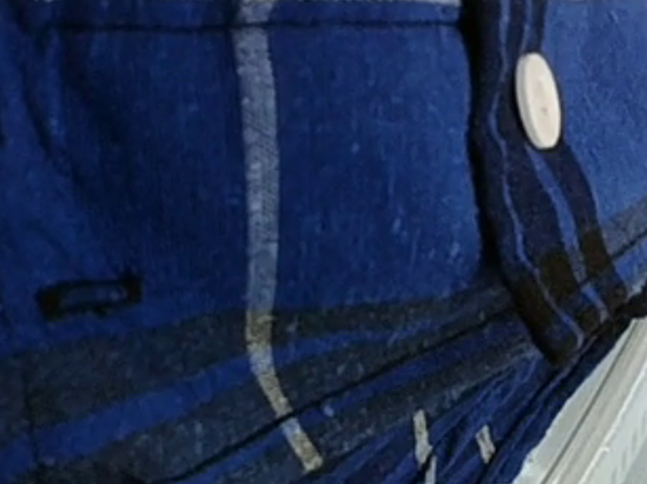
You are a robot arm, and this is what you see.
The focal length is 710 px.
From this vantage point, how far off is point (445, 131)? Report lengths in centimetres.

7cm.

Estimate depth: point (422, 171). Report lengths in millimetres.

73mm.

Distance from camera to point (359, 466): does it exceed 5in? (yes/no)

No.

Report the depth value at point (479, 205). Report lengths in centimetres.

8cm.

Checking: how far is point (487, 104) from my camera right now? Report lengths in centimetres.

8cm.

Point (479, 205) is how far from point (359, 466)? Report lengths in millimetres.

43mm.

